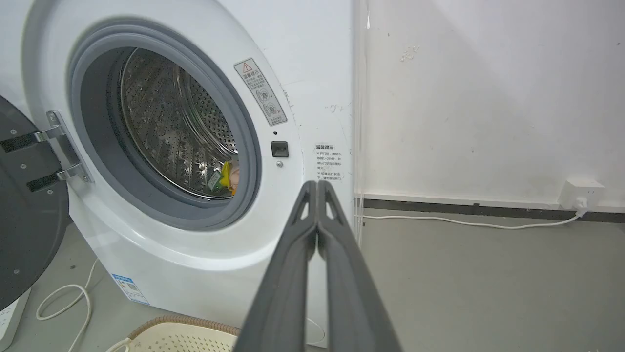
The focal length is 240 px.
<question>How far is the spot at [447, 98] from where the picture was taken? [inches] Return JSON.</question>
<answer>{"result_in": 27.3}</answer>
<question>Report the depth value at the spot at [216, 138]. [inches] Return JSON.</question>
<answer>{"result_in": 26.6}</answer>
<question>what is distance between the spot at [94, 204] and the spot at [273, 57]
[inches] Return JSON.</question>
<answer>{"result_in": 19.4}</answer>
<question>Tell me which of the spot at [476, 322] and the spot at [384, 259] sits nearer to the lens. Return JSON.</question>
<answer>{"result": "spot at [476, 322]"}</answer>
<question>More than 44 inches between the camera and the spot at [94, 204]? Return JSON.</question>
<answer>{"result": false}</answer>
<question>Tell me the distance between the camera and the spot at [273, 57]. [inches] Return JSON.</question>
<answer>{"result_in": 9.6}</answer>
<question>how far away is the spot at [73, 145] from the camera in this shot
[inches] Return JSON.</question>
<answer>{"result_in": 16.3}</answer>
